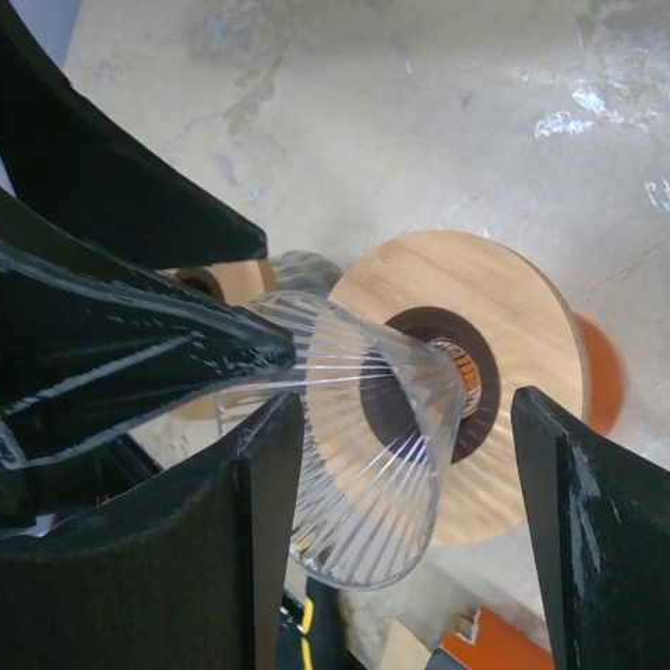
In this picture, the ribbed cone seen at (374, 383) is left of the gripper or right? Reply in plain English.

In the photo, the ribbed cone seen at (374, 383) is found to the left of the gripper.

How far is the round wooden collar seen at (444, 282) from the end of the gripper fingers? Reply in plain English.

The Euclidean distance from the gripper fingertips to the round wooden collar seen at (444, 282) is 3.8 in.

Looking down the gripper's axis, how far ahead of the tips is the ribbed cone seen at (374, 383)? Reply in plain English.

The gripper's remaining advance to be level with the ribbed cone seen at (374, 383) is 2.9 in.

